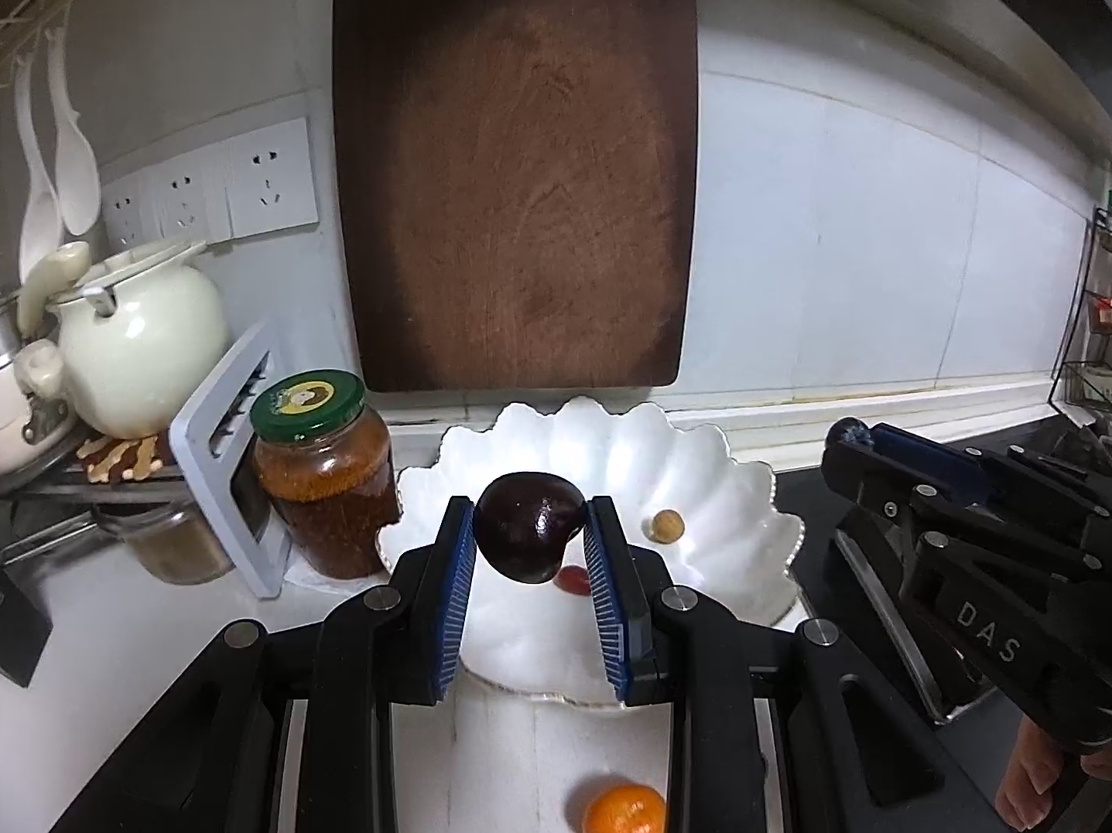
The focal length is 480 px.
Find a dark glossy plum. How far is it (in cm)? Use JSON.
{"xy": [528, 517], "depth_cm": 11.0}
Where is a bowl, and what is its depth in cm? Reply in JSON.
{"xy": [532, 639], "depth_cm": 28.5}
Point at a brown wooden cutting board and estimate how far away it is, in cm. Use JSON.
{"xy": [515, 94], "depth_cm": 28.8}
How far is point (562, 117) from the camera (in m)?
0.30
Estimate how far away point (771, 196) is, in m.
0.35
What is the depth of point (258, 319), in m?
0.39
